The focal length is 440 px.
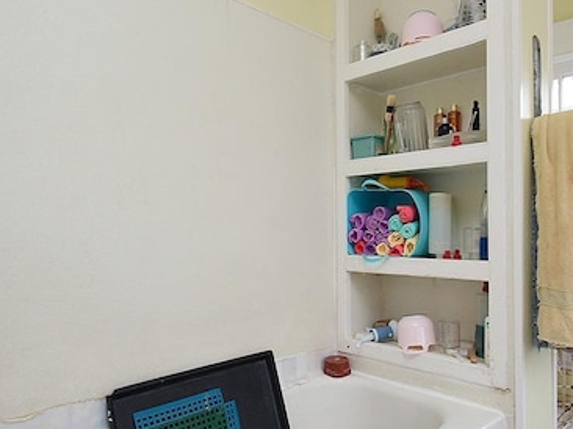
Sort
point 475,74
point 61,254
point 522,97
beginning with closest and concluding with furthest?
point 61,254, point 522,97, point 475,74

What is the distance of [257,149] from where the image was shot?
140 centimetres

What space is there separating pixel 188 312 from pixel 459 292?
90 centimetres

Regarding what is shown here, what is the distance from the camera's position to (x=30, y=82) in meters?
0.99

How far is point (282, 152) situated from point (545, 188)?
78 centimetres

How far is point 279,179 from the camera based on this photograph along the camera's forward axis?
4.77ft

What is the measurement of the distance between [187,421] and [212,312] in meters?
0.29

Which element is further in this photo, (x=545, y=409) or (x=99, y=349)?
(x=545, y=409)

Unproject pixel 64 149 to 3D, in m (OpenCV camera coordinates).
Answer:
(-0.51, -0.15, 1.03)

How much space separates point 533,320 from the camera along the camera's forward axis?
3.98 ft

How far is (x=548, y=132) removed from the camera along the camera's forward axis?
1.17 meters

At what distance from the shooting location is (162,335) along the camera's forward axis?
1168 millimetres

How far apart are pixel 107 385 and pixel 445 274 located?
97cm

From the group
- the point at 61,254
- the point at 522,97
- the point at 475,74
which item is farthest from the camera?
the point at 475,74

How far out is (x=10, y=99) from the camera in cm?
97

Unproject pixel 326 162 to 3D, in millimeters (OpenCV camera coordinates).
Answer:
(148, -188, 1615)

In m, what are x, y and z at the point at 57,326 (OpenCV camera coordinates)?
(-0.52, 0.26, 1.01)

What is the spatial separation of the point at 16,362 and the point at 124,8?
869 millimetres

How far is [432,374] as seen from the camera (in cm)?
133

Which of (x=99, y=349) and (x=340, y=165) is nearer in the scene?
(x=99, y=349)

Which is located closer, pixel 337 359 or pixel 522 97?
pixel 522 97

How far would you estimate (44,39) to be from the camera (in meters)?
1.02

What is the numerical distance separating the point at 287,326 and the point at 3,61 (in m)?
1.04
